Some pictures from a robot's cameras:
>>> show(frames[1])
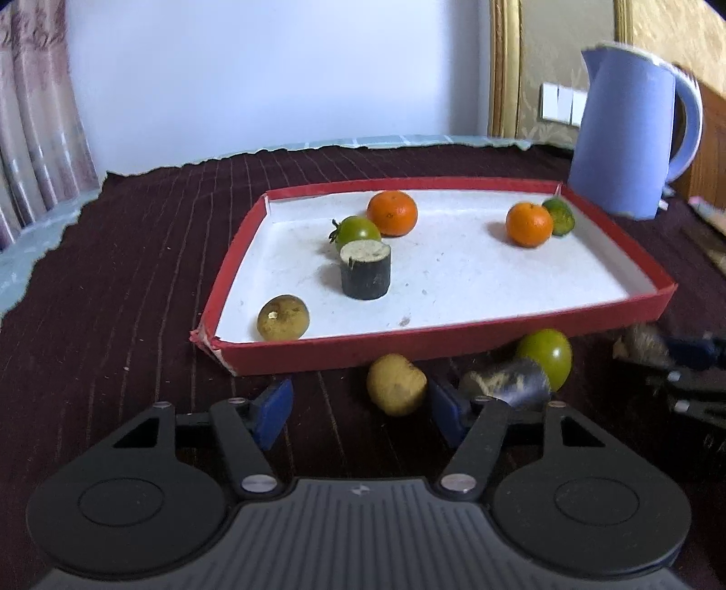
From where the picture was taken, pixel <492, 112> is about 65.8 centimeters away.
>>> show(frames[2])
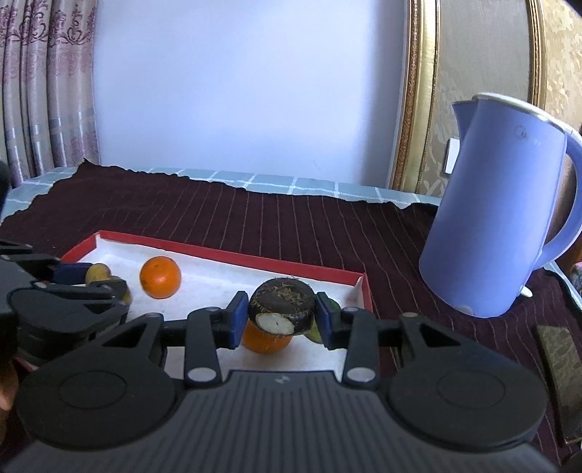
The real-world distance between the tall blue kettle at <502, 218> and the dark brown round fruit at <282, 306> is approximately 23.0 centimeters.
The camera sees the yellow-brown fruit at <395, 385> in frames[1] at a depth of 14.5 centimeters.
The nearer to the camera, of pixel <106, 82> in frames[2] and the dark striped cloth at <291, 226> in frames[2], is the dark striped cloth at <291, 226> in frames[2].
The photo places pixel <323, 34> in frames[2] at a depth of 59.6 centimeters.
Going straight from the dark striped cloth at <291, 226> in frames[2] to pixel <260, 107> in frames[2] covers 51.8 centimeters.
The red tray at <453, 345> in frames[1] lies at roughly 16.9 centimeters from the camera.
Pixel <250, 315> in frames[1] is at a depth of 21.5 centimeters.
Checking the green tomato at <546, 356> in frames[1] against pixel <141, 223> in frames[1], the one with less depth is the green tomato at <546, 356> in frames[1].
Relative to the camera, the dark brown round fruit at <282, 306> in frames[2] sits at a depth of 12.6 centimeters.
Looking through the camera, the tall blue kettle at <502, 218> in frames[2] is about 19.9 centimeters away.
